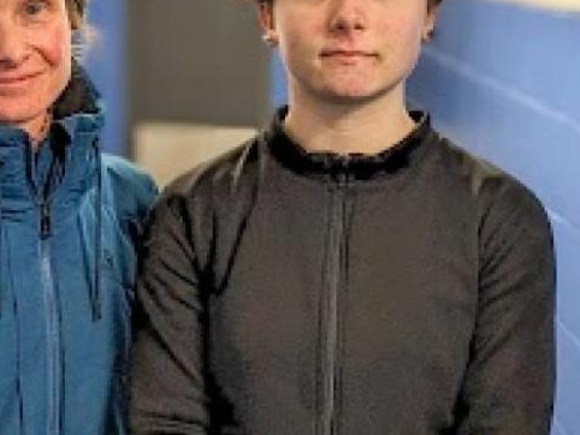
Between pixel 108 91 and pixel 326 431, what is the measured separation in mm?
7936

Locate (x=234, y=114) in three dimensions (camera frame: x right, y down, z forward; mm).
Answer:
(-370, -681, 10403)

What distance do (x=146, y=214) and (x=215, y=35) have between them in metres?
8.50

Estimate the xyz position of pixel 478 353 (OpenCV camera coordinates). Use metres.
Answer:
(0.19, 0.14, 1.62)

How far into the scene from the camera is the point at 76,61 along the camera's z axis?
1.73m

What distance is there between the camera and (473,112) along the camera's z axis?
13.4ft

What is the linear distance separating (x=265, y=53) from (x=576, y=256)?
24.1ft

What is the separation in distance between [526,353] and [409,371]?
0.12m

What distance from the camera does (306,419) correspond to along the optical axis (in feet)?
5.29

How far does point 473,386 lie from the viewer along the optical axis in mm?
1619

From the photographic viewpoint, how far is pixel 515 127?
11.4 feet

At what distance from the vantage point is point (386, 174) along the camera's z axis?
1.66 metres

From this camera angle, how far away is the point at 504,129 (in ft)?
11.8

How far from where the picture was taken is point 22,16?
1.61 metres

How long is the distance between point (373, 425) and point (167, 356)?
0.22 m

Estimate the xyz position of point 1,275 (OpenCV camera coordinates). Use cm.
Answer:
(-29, 6, 155)

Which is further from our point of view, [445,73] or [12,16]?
[445,73]

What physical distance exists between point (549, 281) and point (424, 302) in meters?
0.13

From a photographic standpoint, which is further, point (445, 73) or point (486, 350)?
point (445, 73)

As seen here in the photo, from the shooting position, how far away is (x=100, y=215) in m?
1.64

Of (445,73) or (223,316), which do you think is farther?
(445,73)
